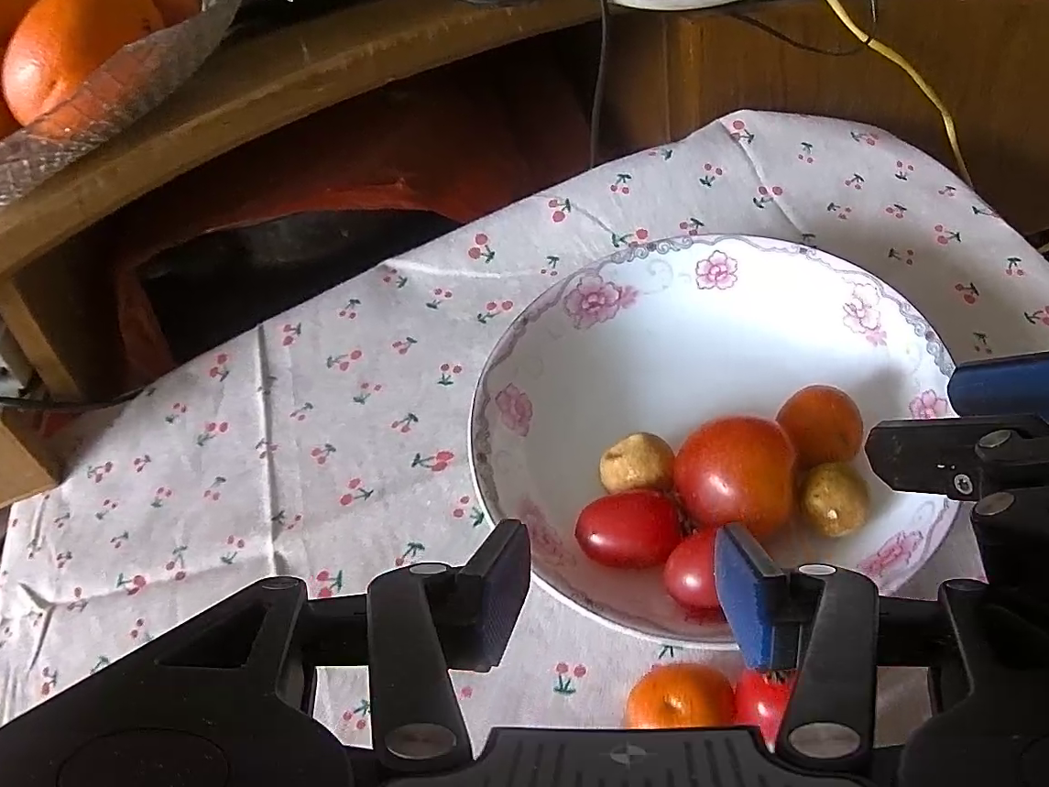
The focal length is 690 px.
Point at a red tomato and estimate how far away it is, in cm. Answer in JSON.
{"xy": [630, 529], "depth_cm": 21.4}
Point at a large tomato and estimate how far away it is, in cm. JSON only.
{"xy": [737, 463], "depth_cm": 21.2}
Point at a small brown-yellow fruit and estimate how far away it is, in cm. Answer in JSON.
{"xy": [640, 463], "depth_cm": 23.0}
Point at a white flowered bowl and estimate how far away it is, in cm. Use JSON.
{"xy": [676, 334], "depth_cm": 29.4}
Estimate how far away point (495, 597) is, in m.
0.107
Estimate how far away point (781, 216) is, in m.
0.351
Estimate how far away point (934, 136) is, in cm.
42.6
